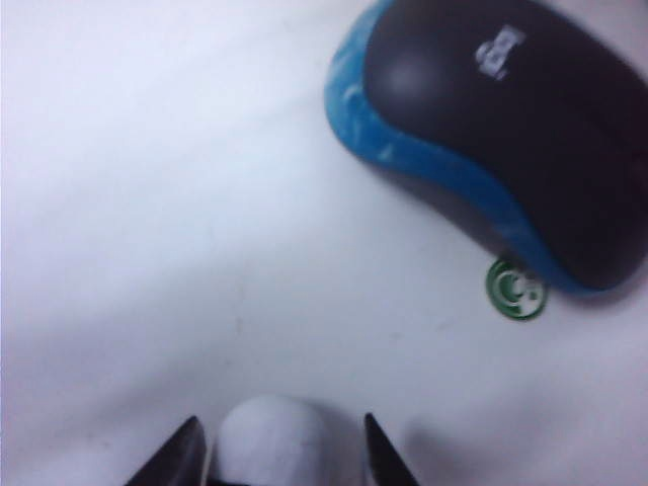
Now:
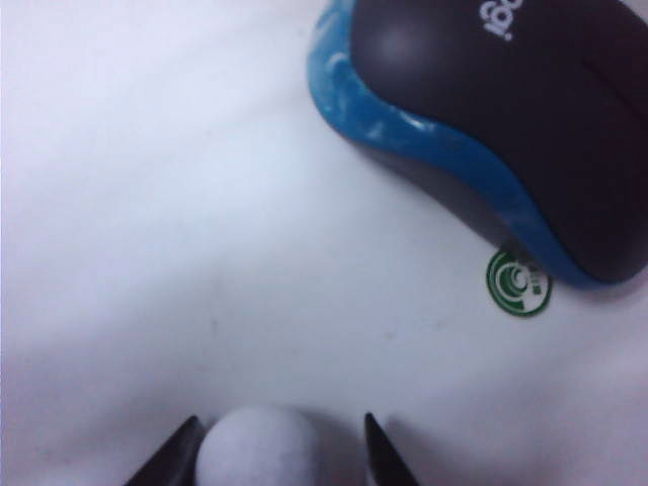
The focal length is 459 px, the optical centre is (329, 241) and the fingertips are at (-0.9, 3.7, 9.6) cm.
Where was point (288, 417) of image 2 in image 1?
[299, 407]
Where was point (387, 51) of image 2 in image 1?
[396, 85]
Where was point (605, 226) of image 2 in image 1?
[593, 239]
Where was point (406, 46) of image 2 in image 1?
[413, 81]
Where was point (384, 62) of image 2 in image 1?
[394, 94]
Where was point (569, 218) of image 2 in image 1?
[560, 231]
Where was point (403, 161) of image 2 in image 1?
[410, 178]
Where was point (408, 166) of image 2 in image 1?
[414, 183]
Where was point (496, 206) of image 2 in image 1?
[493, 219]
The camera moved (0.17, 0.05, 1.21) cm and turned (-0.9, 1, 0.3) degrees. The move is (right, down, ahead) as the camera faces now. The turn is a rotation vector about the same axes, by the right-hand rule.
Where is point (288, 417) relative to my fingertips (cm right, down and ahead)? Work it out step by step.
Same point in image 1: (299, 407)
Lens distortion: small
With the camera's turn undone = (299, 407) rotated by (0.9, -1, -0.3) degrees = (292, 399)
Parallax in y = 399 - 417 = -18 px
Pixels from centre = 399 - 241 = 158 px
Depth = (focal length * move down - pixels from centre * move ahead) / parallax = (459 * 0.05 - 158 * 1.21) / (-18) = (22.95 - 191.18) / (-18) = -168.23 / (-18) = 9.3 cm
Right of the camera = (x - centre x) * depth / focal length = (288 - 329) * 9.3 / 459 = -0.8 cm
Down from the camera = (y - centre y) * depth / focal length = (417 - 241) * 9.3 / 459 = 3.6 cm
From the fingertips = (right, down, depth) - fingertips = (-0.8, 3.6, 9.3) - (-0.9, 3.7, 9.6) = (0.1, -0.1, -0.3) cm
Between the fingers? yes
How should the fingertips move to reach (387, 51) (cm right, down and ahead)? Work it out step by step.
Same point in image 1: (396, 85)
Lens distortion: small
With the camera's turn undone = (396, 85) rotated by (0.9, -1, -0.3) degrees = (387, 77)
Parallax in y = 77 - 51 = 26 px
Pixels from centre = 77 - 241 = -164 px
Depth = (focal length * move down - pixels from centre * move ahead) / parallax = (459 * 0.05 - (-164) * 1.21) / 26 = (22.95 - (-198.44)) / 26 = 221.39 / 26 = 8.5 cm
Right of the camera = (x - centre x) * depth / focal length = (387 - 329) * 8.5 / 459 = 1.1 cm
Down from the camera = (y - centre y) * depth / focal length = (51 - 241) * 8.5 / 459 = -3.5 cm
From the fingertips = (right, down, depth) - fingertips = (1.1, -3.5, 8.5) - (-0.9, 3.7, 9.6) = (2.0, -7.2, -1.1) cm
Between the fingers? no
